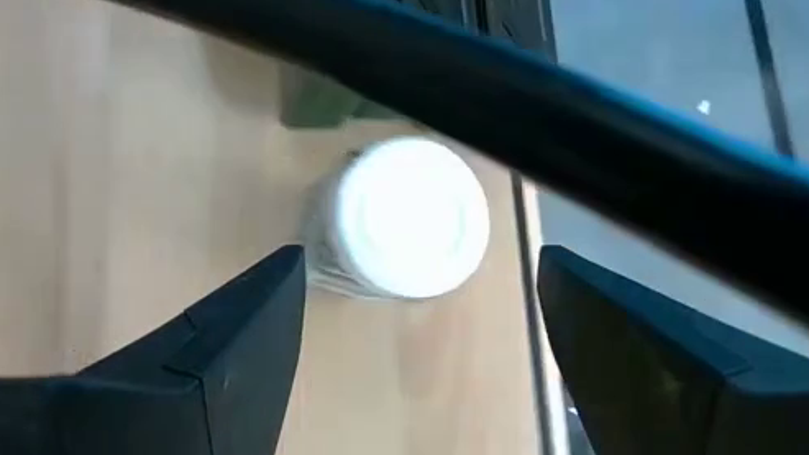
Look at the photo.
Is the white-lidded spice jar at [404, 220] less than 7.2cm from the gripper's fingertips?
Yes

